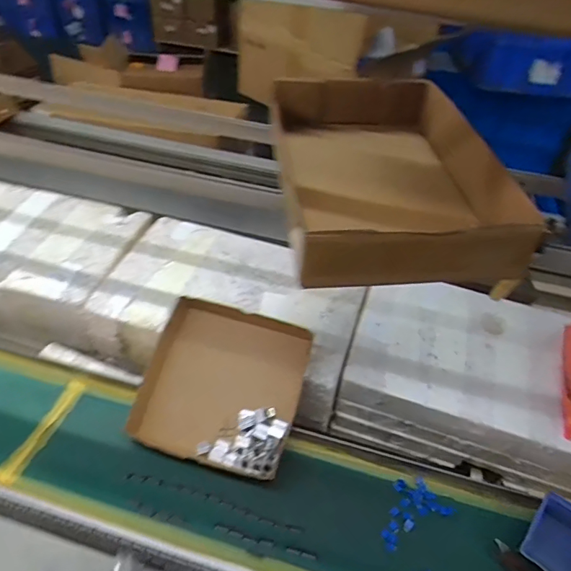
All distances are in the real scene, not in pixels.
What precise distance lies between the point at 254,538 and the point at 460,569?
0.267 m

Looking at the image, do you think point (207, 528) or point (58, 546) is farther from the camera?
point (58, 546)

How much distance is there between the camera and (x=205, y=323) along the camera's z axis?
0.768m

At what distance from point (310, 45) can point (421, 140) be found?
1.092 metres

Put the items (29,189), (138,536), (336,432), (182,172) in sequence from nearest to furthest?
(138,536) < (336,432) < (29,189) < (182,172)

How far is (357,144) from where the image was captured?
2.393 feet

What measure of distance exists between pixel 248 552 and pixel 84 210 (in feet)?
2.511

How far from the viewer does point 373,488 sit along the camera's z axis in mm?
687

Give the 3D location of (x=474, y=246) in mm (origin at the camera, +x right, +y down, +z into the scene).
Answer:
(183, -37, 460)

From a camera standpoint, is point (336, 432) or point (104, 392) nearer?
point (104, 392)

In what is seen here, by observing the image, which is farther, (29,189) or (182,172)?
(182,172)

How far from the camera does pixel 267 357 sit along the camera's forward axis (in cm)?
75.7

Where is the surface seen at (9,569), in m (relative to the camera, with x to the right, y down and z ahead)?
(-0.400, 0.411, 0.684)

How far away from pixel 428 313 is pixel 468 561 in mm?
392

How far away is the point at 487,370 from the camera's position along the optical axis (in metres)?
0.779

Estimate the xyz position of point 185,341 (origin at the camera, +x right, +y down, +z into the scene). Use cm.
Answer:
(-16.2, 9.1, 76.9)

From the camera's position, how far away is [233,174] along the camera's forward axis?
139.8 cm

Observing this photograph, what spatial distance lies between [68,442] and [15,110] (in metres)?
1.268

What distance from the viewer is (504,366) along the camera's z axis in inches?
30.71

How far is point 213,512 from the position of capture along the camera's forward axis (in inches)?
24.82

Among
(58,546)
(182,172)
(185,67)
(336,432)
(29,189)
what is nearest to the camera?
(58,546)

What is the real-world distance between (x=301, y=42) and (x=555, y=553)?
1587mm

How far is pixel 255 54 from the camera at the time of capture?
178.2 cm
